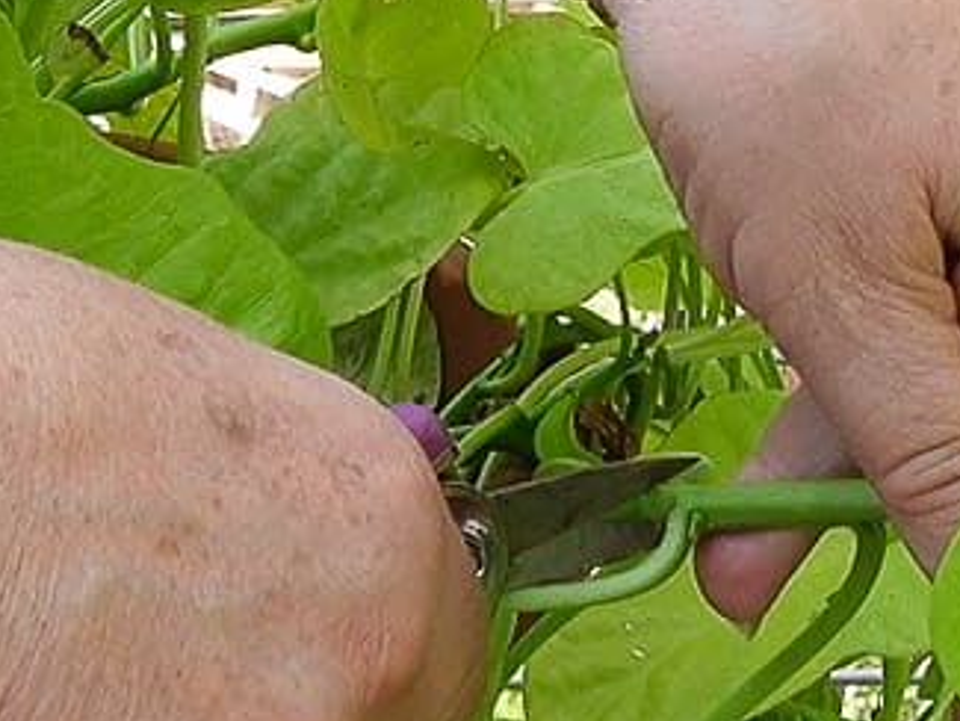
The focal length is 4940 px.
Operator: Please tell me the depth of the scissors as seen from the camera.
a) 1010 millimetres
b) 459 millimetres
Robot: a
